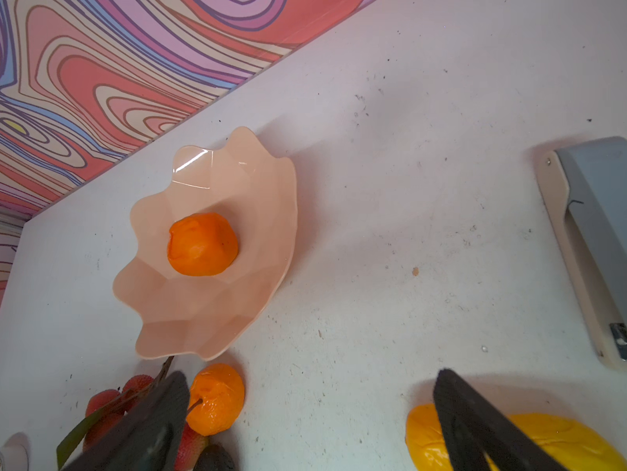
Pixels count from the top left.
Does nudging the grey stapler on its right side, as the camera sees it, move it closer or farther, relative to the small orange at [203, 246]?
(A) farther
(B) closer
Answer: B
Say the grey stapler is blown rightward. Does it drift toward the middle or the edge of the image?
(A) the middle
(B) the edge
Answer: B
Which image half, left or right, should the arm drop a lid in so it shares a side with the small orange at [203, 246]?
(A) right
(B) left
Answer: B
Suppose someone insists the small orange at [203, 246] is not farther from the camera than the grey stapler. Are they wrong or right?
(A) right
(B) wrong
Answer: B
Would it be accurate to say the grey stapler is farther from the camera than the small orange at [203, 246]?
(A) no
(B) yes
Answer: A
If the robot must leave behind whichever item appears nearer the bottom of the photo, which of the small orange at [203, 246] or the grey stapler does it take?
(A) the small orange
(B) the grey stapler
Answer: B
